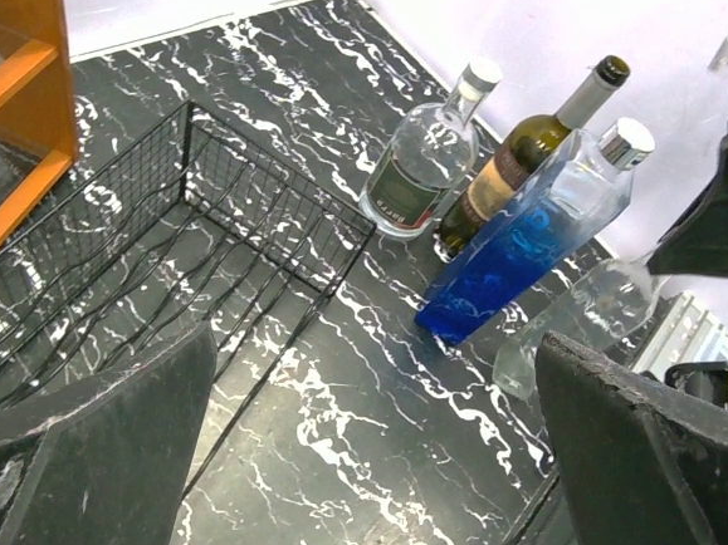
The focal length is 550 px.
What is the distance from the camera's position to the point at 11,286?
1.601 ft

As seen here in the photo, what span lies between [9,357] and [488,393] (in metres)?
0.464

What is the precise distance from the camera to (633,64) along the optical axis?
69.5cm

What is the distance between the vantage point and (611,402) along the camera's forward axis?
0.097 meters

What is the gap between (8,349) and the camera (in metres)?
0.462

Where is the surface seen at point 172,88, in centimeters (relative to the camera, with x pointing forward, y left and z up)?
(66.5, 23.2, 22.4)

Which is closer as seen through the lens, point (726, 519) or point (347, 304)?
point (726, 519)

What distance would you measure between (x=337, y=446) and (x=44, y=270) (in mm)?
317

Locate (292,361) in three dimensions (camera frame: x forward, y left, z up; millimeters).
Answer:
(545, 71, -88)

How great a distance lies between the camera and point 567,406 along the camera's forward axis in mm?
121

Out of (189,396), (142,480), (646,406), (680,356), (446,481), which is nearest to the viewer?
(646,406)

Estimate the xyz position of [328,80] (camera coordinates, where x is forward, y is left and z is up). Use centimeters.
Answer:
(76.9, 4.9, 27.1)

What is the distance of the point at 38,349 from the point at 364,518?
0.321 m

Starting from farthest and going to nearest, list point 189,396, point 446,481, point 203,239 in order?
point 203,239 > point 446,481 > point 189,396

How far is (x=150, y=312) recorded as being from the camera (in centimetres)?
52.0

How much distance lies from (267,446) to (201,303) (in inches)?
6.05

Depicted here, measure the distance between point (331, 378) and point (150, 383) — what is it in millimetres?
446

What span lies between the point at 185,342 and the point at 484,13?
2.679ft

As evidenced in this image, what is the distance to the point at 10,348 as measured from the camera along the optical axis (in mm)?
463

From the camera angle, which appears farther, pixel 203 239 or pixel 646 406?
pixel 203 239

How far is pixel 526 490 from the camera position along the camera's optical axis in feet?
1.847

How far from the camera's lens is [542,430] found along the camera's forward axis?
606 mm

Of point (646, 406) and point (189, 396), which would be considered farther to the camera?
point (189, 396)
